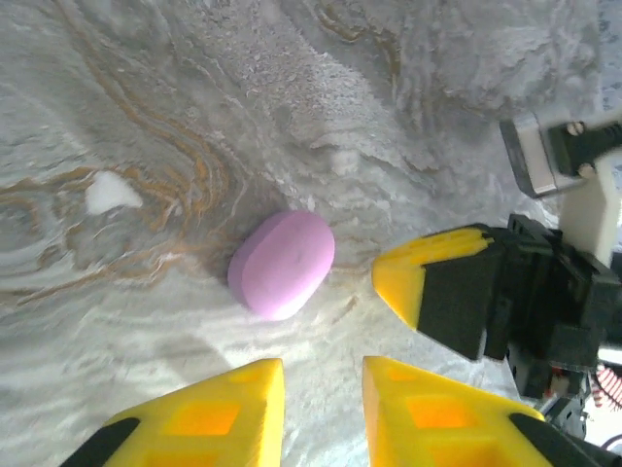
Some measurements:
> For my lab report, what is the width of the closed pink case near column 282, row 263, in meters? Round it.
Probably around 0.06 m.
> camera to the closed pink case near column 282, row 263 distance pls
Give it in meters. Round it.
Its depth is about 0.18 m.
